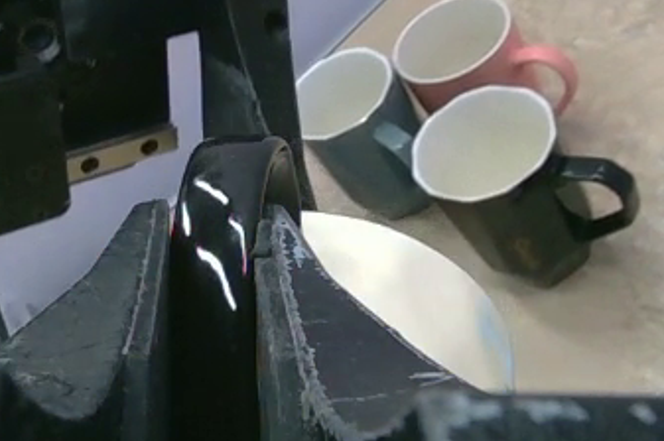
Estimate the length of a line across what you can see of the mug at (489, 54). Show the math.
Physical span: about 11.3 cm
Edge pixels: (393, 54), (564, 54)
Span in pixels = 564 - 393 = 171 px
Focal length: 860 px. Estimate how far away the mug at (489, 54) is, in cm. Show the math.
Distance from the camera = focal length * physical span / span in pixels = 860 * 11.3 / 171 = 56.8 cm
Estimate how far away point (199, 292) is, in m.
0.112
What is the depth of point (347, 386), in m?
0.073
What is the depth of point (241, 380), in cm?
10.7
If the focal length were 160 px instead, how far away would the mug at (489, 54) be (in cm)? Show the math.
Distance from the camera = focal length * physical span / span in pixels = 160 * 11.3 / 171 = 10.6 cm
